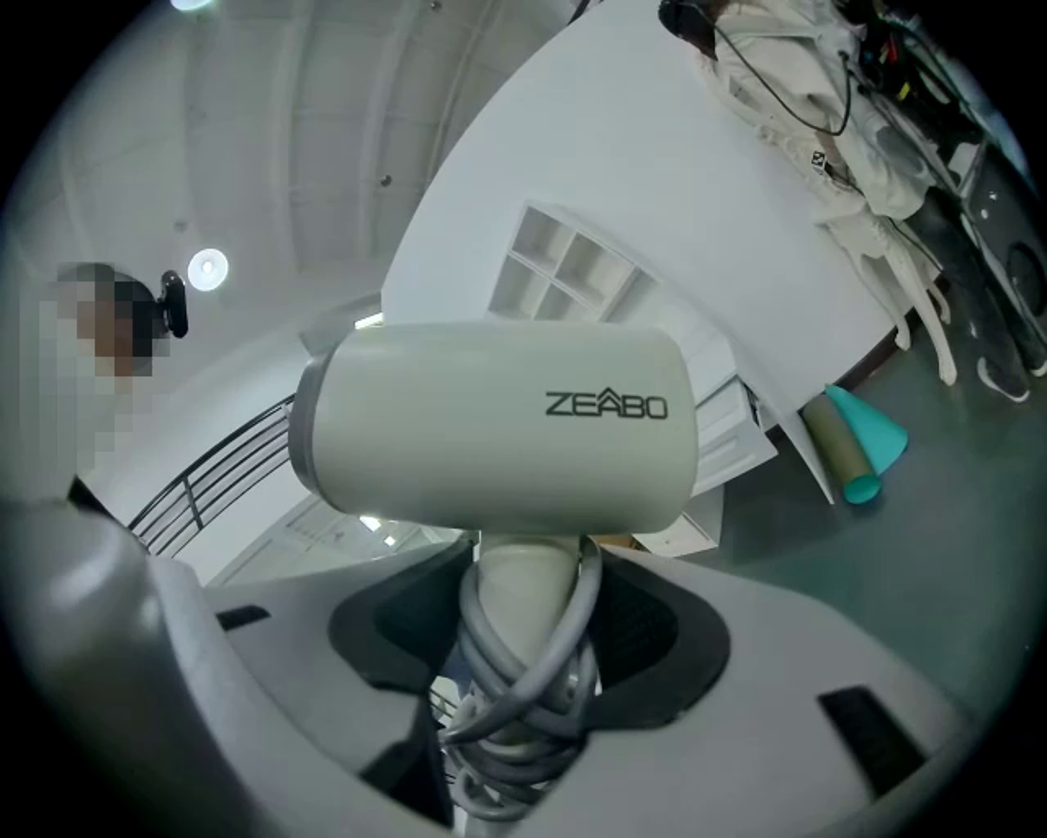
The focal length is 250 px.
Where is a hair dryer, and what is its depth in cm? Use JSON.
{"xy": [493, 429], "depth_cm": 7.8}
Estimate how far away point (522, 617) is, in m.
0.081
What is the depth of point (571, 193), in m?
1.068
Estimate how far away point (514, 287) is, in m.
1.534
